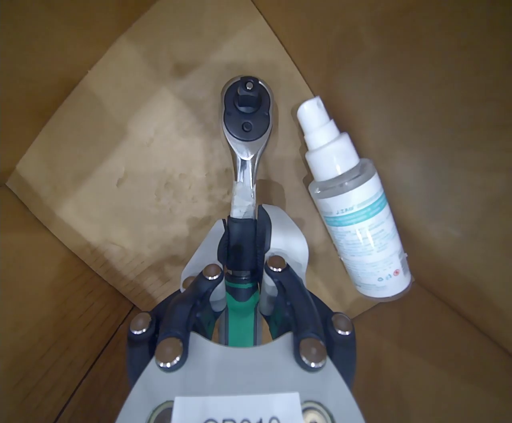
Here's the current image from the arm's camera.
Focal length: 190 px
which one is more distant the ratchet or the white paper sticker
ratchet
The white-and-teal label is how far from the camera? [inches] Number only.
4
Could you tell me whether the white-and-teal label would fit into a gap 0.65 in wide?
Nope.
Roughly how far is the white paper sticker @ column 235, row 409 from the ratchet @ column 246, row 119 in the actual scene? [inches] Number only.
4
